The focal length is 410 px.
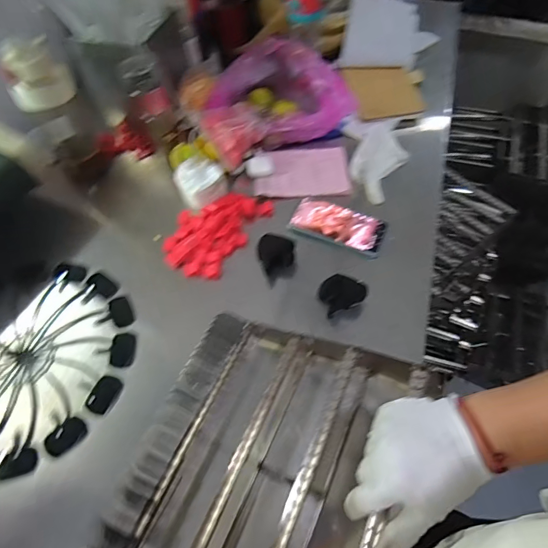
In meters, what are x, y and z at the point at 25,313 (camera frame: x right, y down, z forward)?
(-0.401, 0.063, 0.670)

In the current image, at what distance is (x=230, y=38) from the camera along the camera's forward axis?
3.414 feet

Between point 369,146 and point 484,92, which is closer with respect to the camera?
point 369,146

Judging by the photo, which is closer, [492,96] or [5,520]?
[5,520]

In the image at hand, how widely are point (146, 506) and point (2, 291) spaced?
454mm

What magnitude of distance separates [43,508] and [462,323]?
0.904m

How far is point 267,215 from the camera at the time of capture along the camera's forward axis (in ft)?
2.362

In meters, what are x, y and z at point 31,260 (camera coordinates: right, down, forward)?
(-0.420, -0.024, 0.717)

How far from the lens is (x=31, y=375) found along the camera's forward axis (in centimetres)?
60.9

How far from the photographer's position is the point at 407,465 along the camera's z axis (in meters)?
0.332

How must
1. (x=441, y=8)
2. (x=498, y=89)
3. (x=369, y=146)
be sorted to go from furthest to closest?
(x=498, y=89) > (x=441, y=8) > (x=369, y=146)

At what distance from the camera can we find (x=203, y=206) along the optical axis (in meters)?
0.737

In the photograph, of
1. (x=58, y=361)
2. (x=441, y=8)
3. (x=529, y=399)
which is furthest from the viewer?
(x=441, y=8)

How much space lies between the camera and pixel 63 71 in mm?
698

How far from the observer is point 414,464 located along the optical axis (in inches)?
13.04

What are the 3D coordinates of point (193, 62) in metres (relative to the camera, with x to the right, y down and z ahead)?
(-0.172, -0.454, 0.868)

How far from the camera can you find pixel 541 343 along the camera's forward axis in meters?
1.303

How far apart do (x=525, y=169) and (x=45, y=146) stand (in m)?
1.163

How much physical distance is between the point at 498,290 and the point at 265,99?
3.438 ft

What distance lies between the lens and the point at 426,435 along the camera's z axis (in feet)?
1.123

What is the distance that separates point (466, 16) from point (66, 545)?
146.5 centimetres

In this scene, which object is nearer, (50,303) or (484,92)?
(50,303)

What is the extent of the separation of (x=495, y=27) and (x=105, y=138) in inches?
43.46
